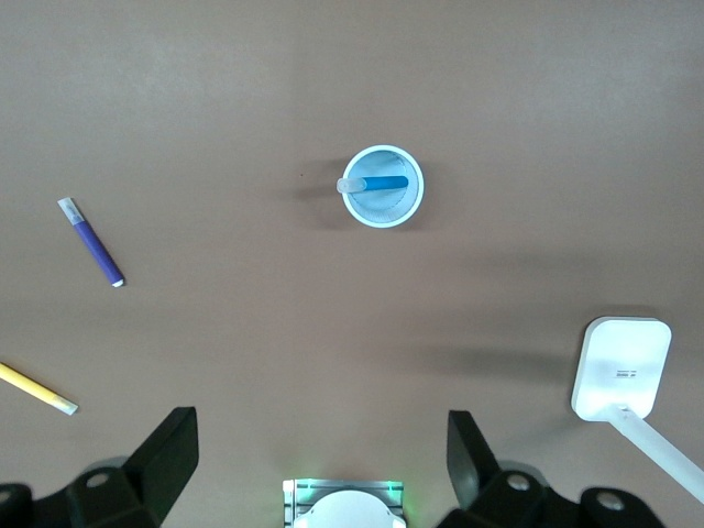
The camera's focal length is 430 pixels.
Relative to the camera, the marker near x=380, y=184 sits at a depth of 503 mm.
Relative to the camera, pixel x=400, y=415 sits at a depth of 658 mm.
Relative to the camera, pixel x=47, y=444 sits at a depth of 668 mm.
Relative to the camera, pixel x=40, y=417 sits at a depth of 654 mm.
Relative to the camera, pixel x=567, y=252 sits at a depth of 587 mm.
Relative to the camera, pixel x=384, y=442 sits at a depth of 672 mm.
